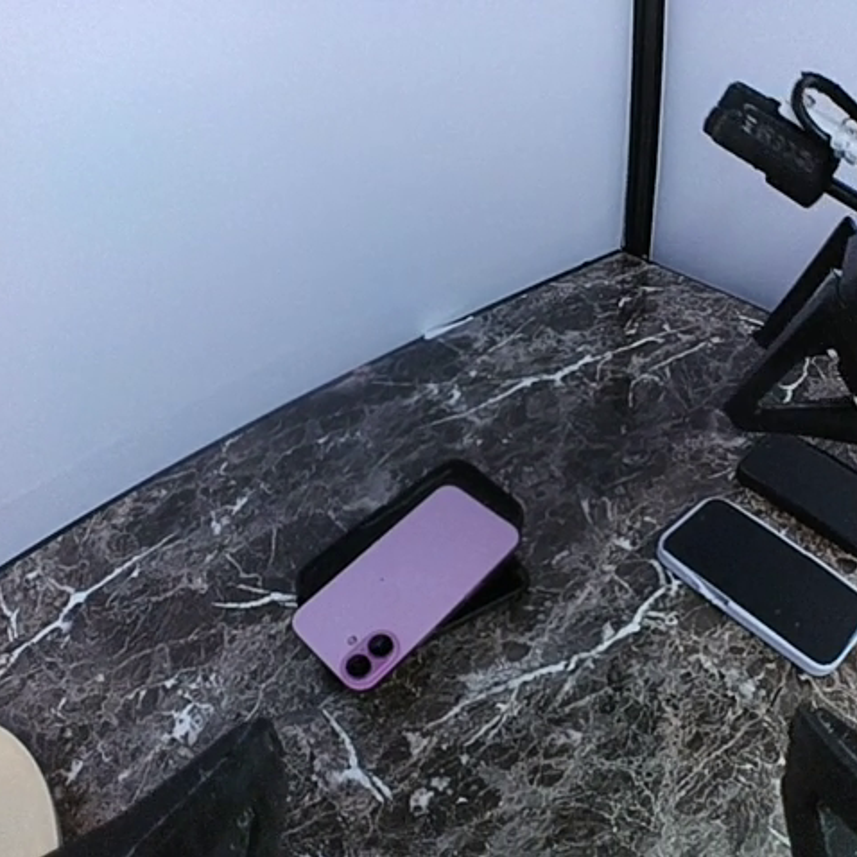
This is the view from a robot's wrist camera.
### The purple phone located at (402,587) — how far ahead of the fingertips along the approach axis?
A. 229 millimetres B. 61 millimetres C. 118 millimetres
A

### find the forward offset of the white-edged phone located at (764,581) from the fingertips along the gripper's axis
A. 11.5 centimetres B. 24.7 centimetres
B

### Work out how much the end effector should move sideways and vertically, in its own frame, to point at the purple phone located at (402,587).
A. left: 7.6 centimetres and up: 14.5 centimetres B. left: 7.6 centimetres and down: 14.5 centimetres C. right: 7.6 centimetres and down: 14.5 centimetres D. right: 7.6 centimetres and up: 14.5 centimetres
B

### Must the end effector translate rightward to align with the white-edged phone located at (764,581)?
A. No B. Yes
B

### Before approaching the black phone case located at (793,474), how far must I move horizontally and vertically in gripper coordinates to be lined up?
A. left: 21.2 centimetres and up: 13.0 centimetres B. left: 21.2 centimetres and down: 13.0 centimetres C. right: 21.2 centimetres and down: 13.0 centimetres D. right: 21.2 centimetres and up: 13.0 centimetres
C

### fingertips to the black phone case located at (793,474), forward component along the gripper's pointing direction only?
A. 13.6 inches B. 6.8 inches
A

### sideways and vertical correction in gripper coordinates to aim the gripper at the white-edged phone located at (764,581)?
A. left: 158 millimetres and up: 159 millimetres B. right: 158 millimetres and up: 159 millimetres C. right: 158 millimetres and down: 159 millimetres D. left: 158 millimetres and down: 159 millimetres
C

